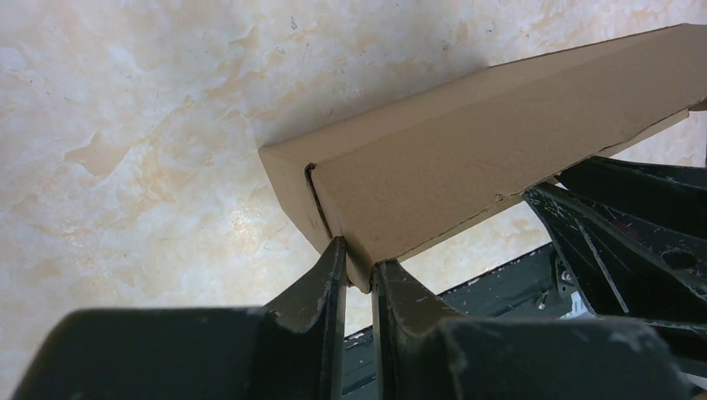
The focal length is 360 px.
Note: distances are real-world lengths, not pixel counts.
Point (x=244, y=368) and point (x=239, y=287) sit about 32.7 cm from each other.
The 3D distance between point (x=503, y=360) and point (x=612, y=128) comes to 17.1 cm.
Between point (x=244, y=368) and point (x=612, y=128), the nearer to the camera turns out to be point (x=244, y=368).
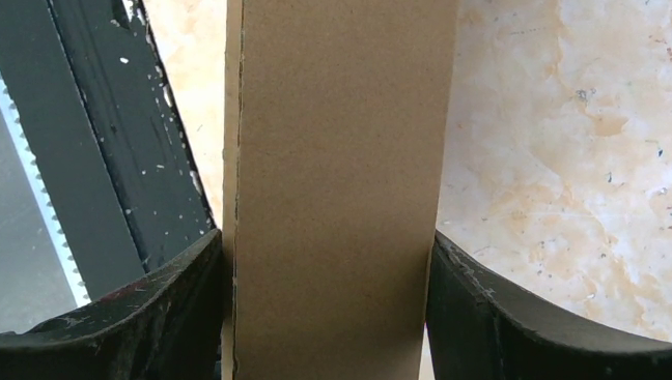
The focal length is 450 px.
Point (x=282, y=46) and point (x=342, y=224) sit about 4.4 cm from each other.
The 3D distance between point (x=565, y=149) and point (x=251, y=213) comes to 25.6 cm.
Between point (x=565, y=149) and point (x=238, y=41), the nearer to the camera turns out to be point (x=238, y=41).
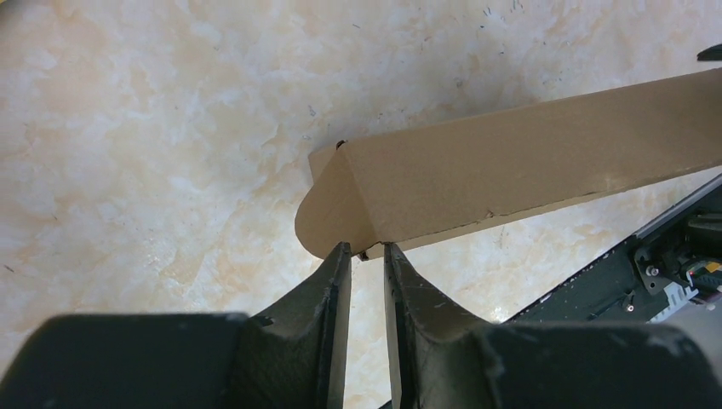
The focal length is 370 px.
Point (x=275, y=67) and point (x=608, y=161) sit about 27.7 cm from each other.
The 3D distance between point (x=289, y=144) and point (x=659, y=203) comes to 45.9 cm.
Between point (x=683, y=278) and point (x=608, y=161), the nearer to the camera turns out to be point (x=608, y=161).
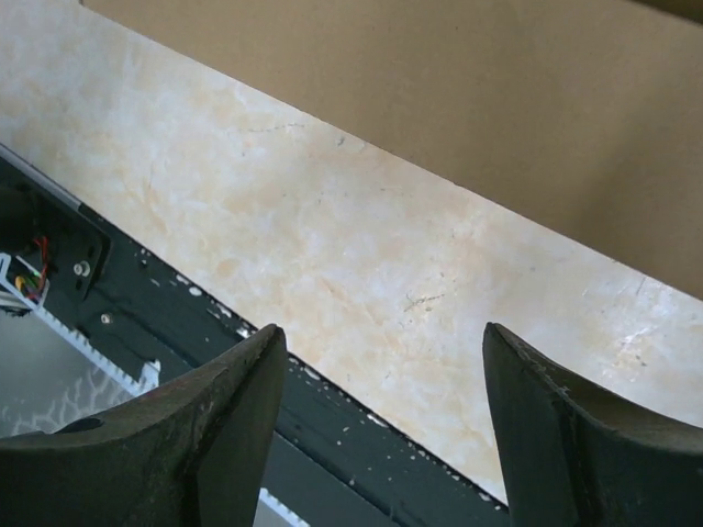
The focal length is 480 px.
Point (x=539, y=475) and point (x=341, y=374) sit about 28.9 cm from each other.
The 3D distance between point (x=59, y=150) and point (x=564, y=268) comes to 45.4 cm.
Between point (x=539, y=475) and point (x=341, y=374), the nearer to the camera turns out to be point (x=539, y=475).
